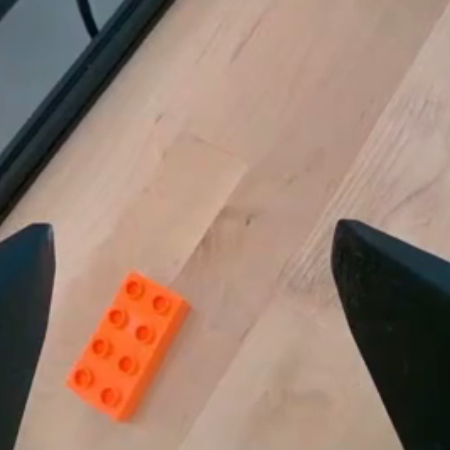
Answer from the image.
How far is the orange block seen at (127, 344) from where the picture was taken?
26.1 centimetres

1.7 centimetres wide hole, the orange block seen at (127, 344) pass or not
Nope

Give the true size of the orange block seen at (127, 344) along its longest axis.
6.3 centimetres

